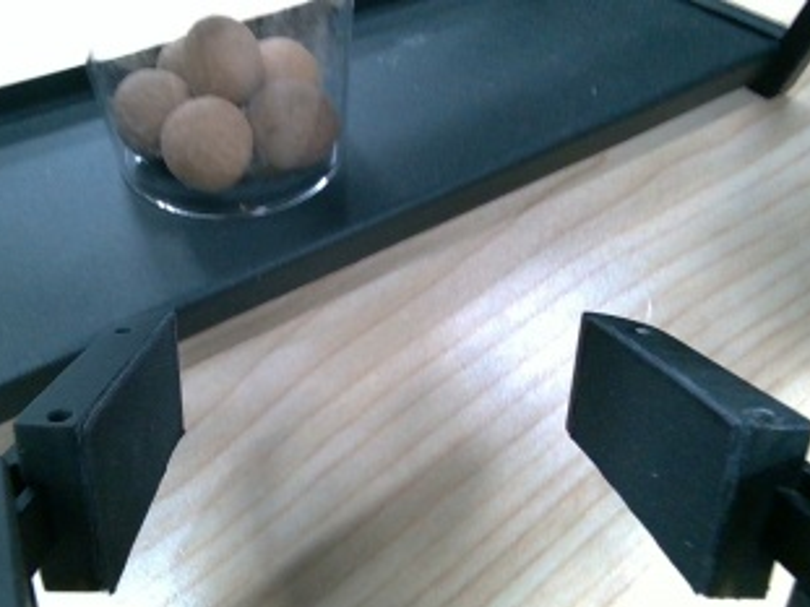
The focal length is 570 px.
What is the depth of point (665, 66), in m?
0.189
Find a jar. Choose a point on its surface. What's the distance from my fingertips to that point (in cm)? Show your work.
Where the fingertips would meet: pixel (373, 350), depth ~ 11.4 cm
Jar: pixel (220, 97), depth ~ 12.3 cm
Forward = object depth - fingertip depth = 12.3 - 11.4 = 0.9 cm
Right of the fingertips ~ -3.3 cm
Down from the fingertips ~ -5.4 cm
Straight-line distance = sqrt(forward**2 + right**2 + down**2) = sqrt(0.9**2 + (-3.3)**2 + (-5.4)**2) = 6.4 cm
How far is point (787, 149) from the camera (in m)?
0.189
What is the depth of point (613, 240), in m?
0.163
